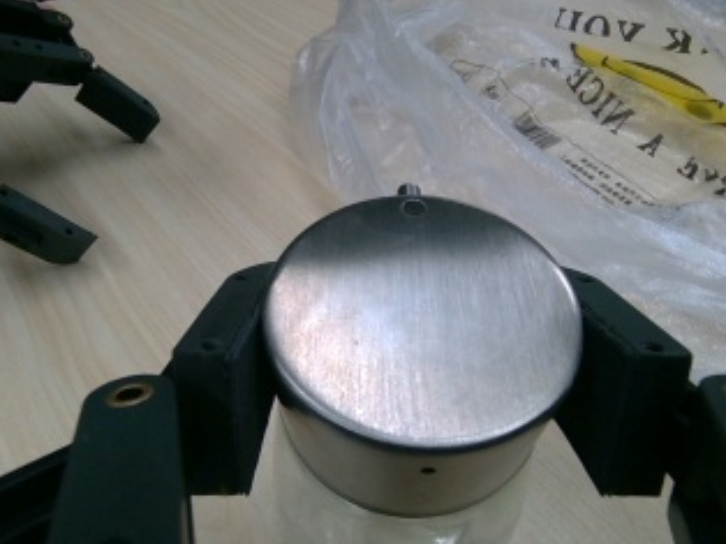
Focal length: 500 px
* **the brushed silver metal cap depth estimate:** 7 centimetres
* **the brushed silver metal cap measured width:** 4 centimetres
